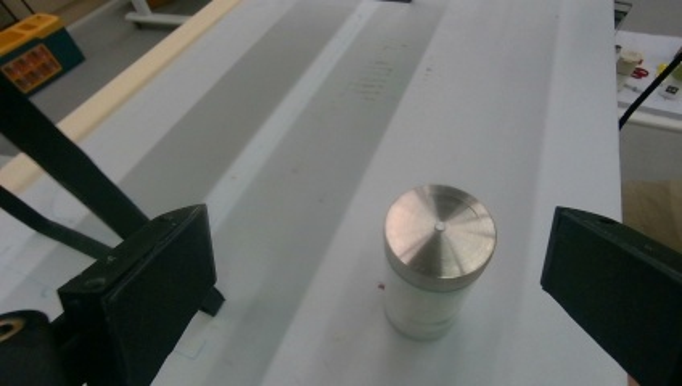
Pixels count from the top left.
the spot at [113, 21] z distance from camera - 2.1 meters.
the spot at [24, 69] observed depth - 1.6 meters.
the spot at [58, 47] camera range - 1.7 meters.
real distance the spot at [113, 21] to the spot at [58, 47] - 0.5 meters.
